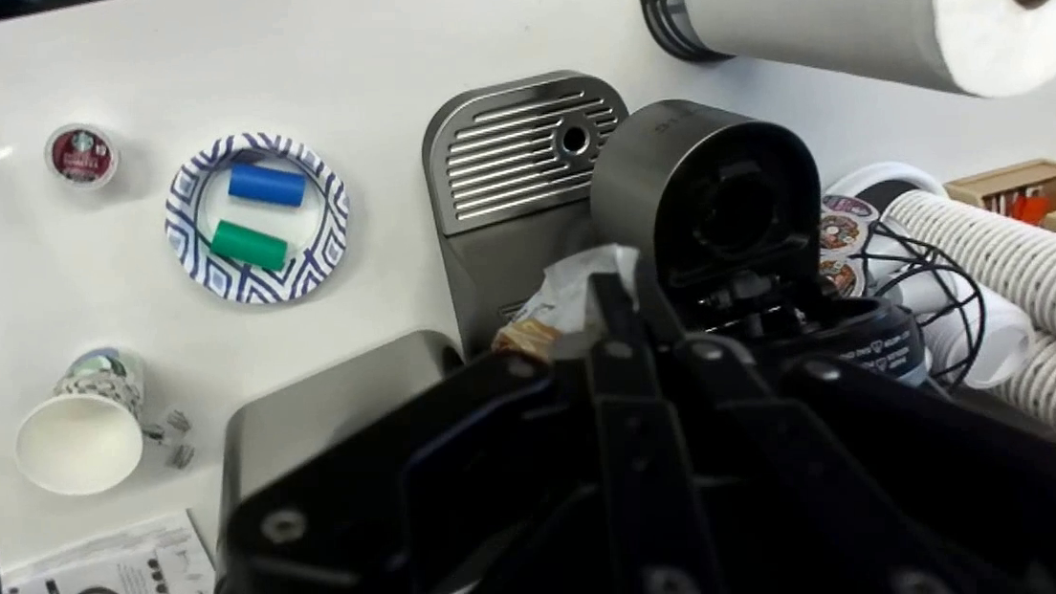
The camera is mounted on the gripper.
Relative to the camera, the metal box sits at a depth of sixty-three centimetres.
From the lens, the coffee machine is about sixty-five centimetres away.
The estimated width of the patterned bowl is fifteen centimetres.
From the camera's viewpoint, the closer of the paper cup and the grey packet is the grey packet.
